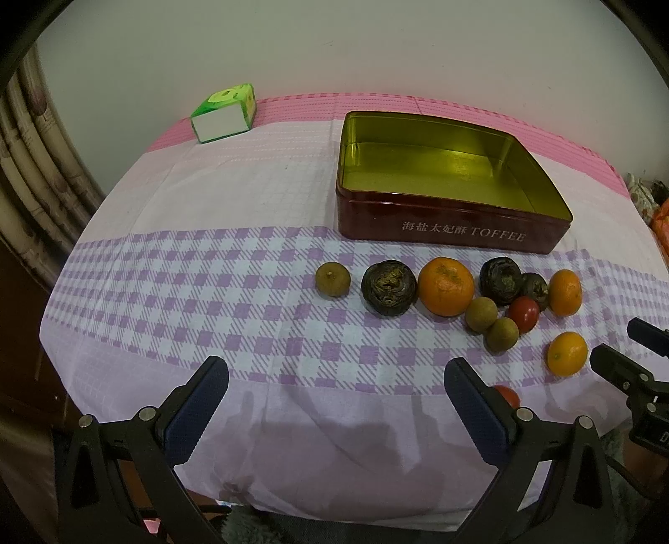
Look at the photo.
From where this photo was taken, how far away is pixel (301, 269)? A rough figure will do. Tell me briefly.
Pixel (301, 269) has a depth from the camera of 21 centimeters.
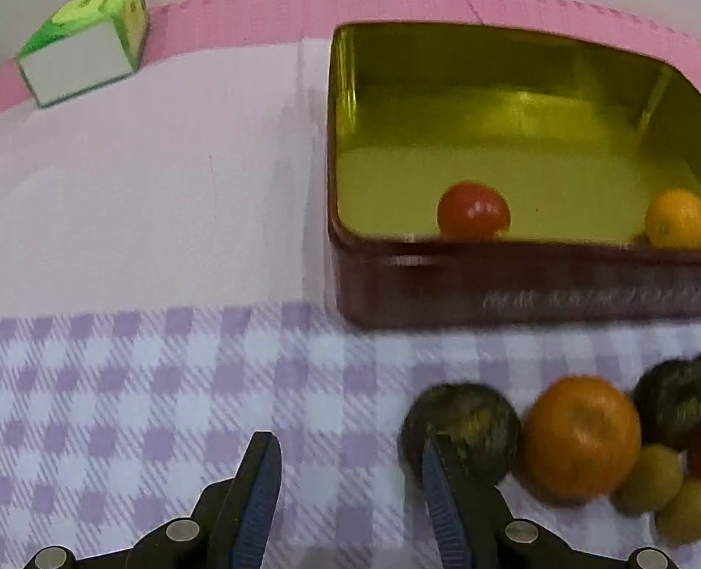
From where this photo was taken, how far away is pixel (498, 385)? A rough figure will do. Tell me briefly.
Pixel (498, 385) has a depth from the camera of 16 centimeters.
